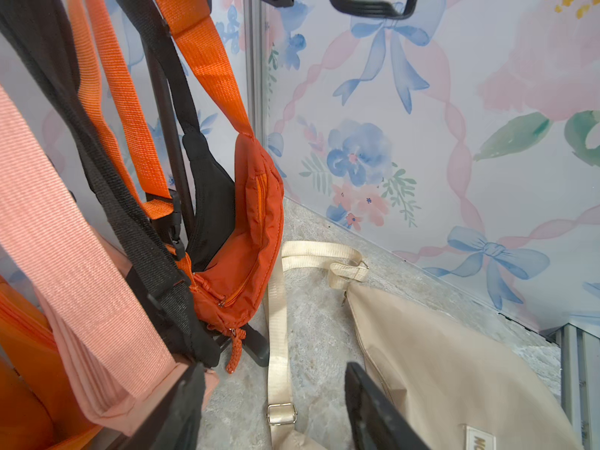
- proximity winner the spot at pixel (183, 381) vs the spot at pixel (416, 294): spot at pixel (183, 381)
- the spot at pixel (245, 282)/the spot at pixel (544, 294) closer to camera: spot at pixel (245, 282)
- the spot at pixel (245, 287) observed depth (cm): 34.0
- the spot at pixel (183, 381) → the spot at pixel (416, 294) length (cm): 50.0
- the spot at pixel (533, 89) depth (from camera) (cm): 37.2
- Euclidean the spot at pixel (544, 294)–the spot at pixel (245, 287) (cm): 53.0
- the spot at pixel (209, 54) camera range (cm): 23.1
